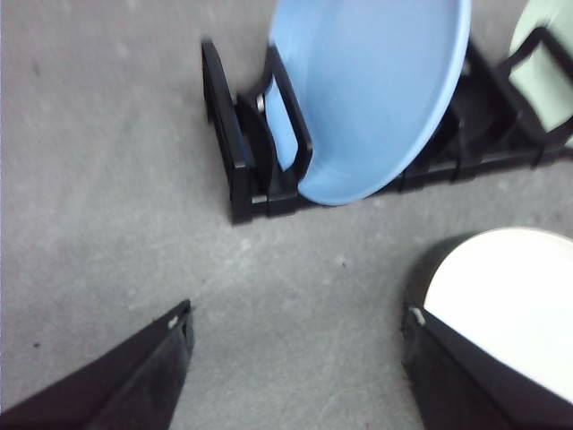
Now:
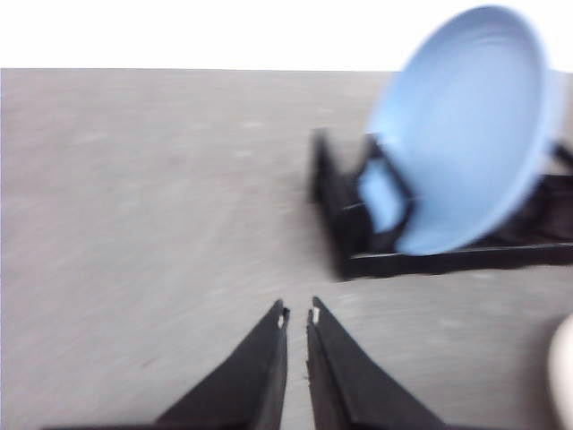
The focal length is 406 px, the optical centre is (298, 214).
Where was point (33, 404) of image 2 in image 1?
out of view
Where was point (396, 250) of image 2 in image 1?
[296, 191]
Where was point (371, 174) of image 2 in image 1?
[271, 93]
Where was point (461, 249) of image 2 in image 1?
hidden
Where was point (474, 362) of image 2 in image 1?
[361, 298]
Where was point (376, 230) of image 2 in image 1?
[275, 166]
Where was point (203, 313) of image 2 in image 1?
[93, 277]
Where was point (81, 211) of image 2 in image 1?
out of view
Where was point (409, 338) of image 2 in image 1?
[303, 280]
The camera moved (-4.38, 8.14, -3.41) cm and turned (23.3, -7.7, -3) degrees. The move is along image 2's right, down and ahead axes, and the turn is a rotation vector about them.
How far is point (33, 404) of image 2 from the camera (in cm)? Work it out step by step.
In image 1: out of view, so can't triangulate
Depth by eye ≈ 24.5 cm
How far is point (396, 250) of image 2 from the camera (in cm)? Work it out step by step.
In image 1: (296, 191)
Lens distortion: small
With the camera's turn undone = (296, 191) rotated by (-23.3, 7.7, 3) degrees = (350, 364)
Parallax in y = 364 - 250 = 114 px
Pixels from centre = 364 - 214 = 150 px
Depth = (focal length × move down - pixels from centre × move ahead) / parallax = (406 × 8.14 - 150 × (-3.41)) / 114 = (3304.84 - (-511.5)) / 114 = 3816.34 / 114 = 33.5 cm
